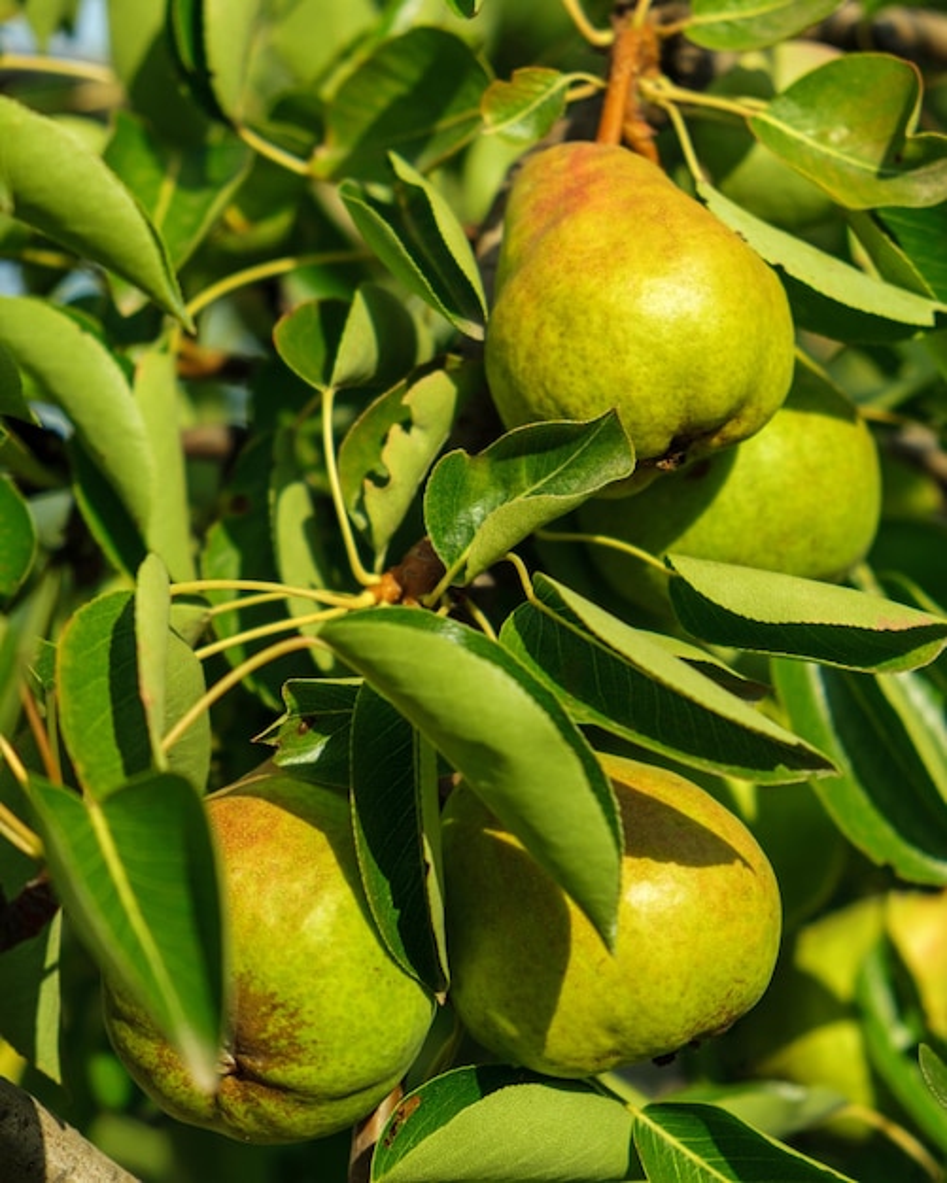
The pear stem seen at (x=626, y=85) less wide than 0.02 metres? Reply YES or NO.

YES

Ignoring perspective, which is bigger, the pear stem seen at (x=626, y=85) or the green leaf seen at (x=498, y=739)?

The green leaf

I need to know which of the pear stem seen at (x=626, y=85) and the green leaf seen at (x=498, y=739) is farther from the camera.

The pear stem

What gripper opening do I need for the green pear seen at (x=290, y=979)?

0.07 metres

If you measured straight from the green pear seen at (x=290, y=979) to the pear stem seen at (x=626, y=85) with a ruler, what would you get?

0.25 metres

